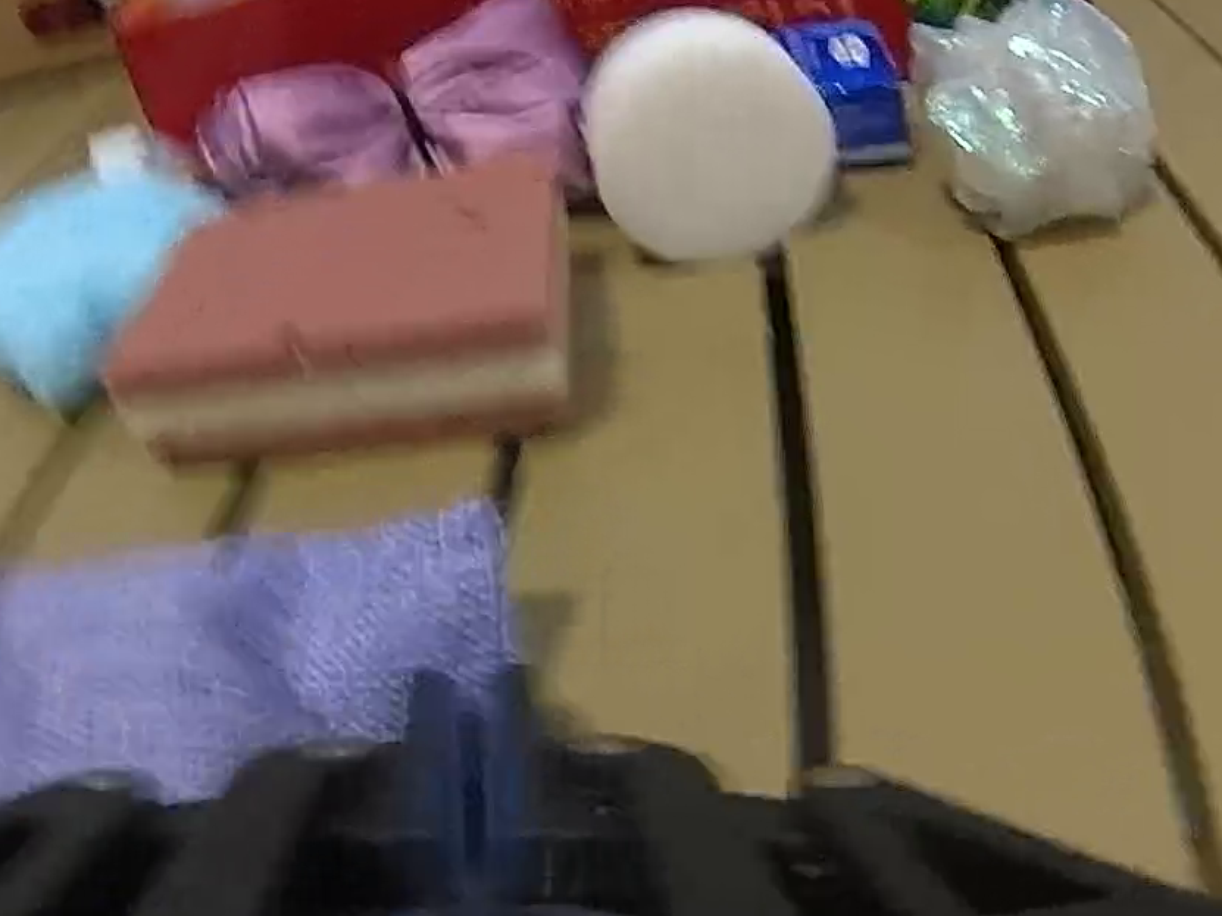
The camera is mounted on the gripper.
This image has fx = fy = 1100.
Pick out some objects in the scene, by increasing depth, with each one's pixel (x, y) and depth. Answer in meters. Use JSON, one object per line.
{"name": "brown sponge block", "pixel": [431, 303], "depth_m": 0.223}
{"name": "white round object", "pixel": [705, 138], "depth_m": 0.255}
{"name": "small blue box", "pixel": [849, 62], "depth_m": 0.286}

